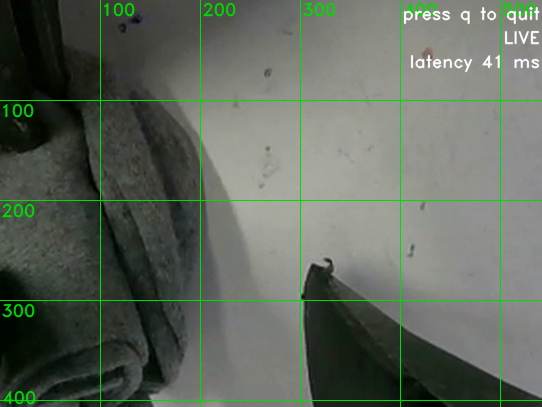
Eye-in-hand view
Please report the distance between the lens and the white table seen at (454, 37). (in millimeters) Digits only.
135
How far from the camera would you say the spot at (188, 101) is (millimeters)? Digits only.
157
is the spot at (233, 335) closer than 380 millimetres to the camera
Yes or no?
yes
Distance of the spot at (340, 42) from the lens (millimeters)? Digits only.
142
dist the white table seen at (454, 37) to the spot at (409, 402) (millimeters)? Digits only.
75
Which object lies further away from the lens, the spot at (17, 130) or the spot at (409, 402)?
spot at (17, 130)
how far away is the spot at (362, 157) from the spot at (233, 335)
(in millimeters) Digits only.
55
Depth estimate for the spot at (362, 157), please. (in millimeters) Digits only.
149
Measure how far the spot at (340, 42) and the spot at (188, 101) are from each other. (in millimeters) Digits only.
36
